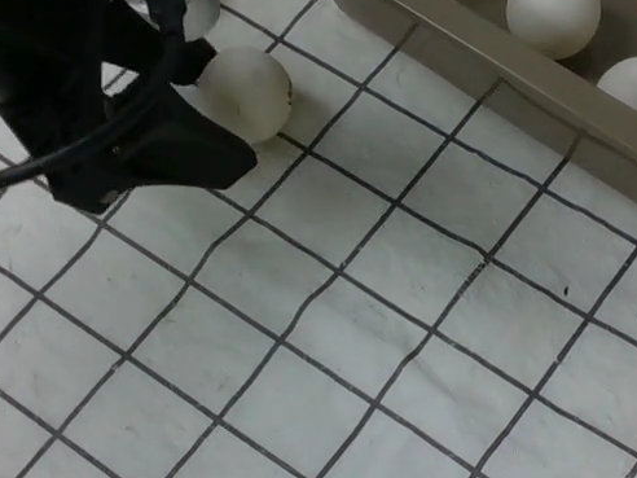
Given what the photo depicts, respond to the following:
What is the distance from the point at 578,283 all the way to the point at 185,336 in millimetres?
159

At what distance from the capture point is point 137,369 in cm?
47.2

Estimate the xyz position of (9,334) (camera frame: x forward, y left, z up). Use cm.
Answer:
(48.7, 12.4, -3.9)

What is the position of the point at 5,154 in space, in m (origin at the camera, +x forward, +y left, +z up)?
(0.530, 0.135, 0.036)

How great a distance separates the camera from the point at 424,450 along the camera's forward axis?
438 mm

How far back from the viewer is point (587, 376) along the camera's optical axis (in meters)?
0.443

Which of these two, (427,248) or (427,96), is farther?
(427,96)

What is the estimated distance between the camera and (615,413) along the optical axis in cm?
43.4

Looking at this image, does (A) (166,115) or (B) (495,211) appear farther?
(B) (495,211)

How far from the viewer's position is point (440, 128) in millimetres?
508

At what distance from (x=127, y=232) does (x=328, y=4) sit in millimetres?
142

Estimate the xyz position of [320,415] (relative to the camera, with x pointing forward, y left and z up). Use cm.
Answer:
(45.2, -0.1, -6.8)

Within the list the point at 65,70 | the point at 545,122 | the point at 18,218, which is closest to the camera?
the point at 65,70

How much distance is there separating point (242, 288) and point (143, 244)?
48 millimetres

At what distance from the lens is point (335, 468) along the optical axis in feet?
1.444

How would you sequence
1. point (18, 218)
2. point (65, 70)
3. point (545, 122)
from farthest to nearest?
1. point (18, 218)
2. point (545, 122)
3. point (65, 70)

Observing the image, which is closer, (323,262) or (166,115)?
(166,115)

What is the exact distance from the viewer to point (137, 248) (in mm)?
499

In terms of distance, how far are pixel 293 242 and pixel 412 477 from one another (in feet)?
0.372

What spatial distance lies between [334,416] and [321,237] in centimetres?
7.9

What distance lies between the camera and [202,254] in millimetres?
493

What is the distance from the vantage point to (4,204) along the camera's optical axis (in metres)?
0.518

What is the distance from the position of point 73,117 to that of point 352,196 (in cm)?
13.3
